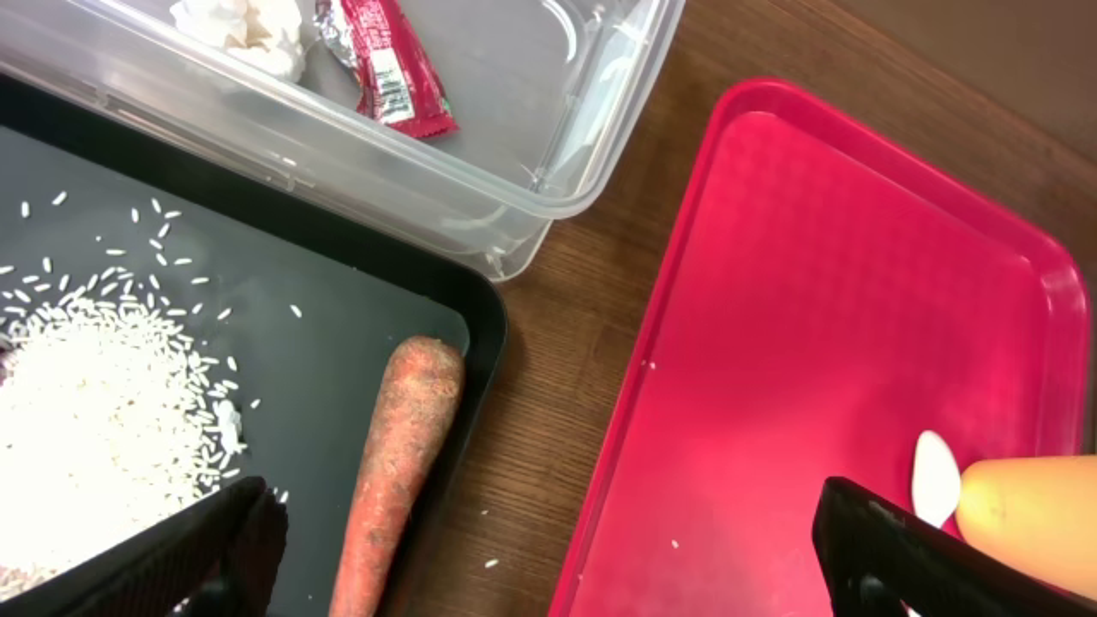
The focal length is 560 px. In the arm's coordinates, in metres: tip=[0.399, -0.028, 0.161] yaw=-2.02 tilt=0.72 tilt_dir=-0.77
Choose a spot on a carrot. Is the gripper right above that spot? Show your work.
Carrot: at (398, 463)
Spot straight below the gripper: (447, 461)
Offset right in the image ≈ -0.021 m
Offset up in the image ≈ -0.001 m
Image right, in the arm's axes = (cos(yaw), sin(yaw)) = (cos(-2.02), sin(-2.02)) = (-0.434, -0.901)
Image up, in the arm's axes = (-sin(yaw), cos(yaw)) = (0.901, -0.434)
Move = offset right · image right + offset up · image up = -0.021 · (-0.434, -0.901) + (-0.001) · (0.901, -0.434) = (0.008, 0.019) m
Target = tip + move = (0.399, -0.028) + (0.008, 0.019) = (0.407, -0.009) m
Length of the move = √(0.008² + 0.019²) = 0.021 m
Lined up (within 0.02 m)? 0.021 ≥ 0.02, so no
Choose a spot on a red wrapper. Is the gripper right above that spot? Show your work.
Red wrapper: at (386, 69)
Spot straight below the gripper: (447, 461)
Offset right in the image ≈ -0.038 m
Offset up in the image ≈ 0.183 m
Image right, in the arm's axes = (cos(yaw), sin(yaw)) = (cos(-2.02), sin(-2.02)) = (-0.434, -0.901)
Image up, in the arm's axes = (-sin(yaw), cos(yaw)) = (0.901, -0.434)
Move = offset right · image right + offset up · image up = -0.038 · (-0.434, -0.901) + 0.183 · (0.901, -0.434) = (0.181, -0.045) m
Target = tip + move = (0.399, -0.028) + (0.181, -0.045) = (0.580, -0.073) m
Length of the move = √(0.181² + (-0.045)²) = 0.187 m
Lined up (within 0.02 m)? 0.187 ≥ 0.02, so no
